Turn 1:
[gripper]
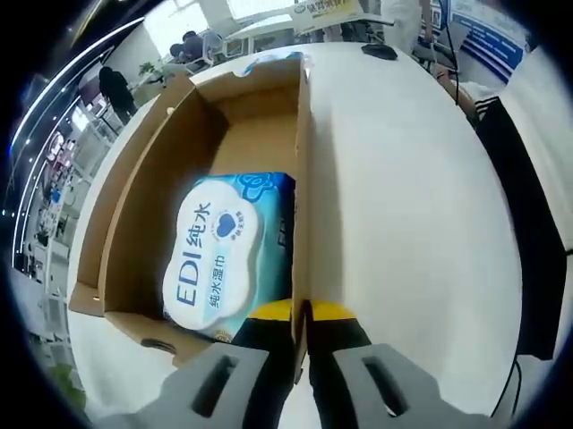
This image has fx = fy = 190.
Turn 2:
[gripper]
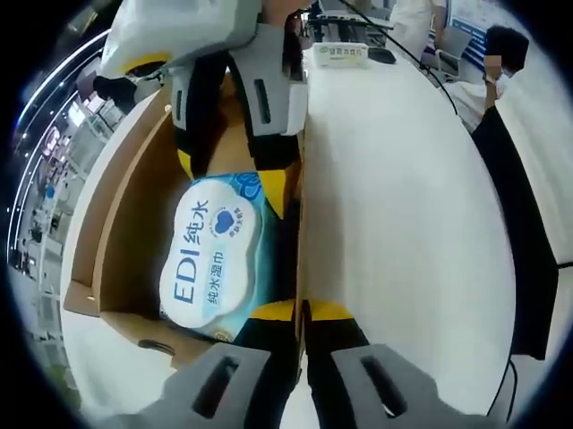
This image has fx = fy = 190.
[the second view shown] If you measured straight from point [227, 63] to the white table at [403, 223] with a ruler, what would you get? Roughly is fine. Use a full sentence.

The Euclidean distance from point [227, 63] to the white table at [403, 223] measures 19 centimetres.

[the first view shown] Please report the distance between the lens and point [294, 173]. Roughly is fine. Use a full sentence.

From where the picture was taken, point [294, 173] is about 20 centimetres away.

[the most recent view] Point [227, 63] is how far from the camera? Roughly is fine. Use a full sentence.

Point [227, 63] is at a depth of 7 centimetres.

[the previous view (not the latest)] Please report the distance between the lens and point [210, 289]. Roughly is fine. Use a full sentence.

The depth at point [210, 289] is 10 centimetres.

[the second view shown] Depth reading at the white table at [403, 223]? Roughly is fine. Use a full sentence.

Seen from the camera, the white table at [403, 223] lies at a depth of 16 centimetres.

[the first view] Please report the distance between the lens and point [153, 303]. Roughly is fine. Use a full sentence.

The distance from the camera to point [153, 303] comes out to 13 centimetres.

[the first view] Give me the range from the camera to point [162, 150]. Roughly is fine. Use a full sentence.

Point [162, 150] appears at a camera distance of 15 centimetres.

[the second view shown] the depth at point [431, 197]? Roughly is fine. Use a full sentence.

Point [431, 197] lies at roughly 17 centimetres from the camera.

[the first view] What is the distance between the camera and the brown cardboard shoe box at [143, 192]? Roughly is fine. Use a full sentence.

The z-distance from the camera to the brown cardboard shoe box at [143, 192] is 13 centimetres.

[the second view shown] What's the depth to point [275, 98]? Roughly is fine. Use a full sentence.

Point [275, 98] is at a depth of 8 centimetres.

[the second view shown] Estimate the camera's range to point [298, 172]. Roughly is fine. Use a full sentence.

The distance between the lens and point [298, 172] is 12 centimetres.

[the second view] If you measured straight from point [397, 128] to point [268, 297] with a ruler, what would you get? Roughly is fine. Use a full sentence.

distance from point [397, 128] to point [268, 297] is roughly 26 centimetres

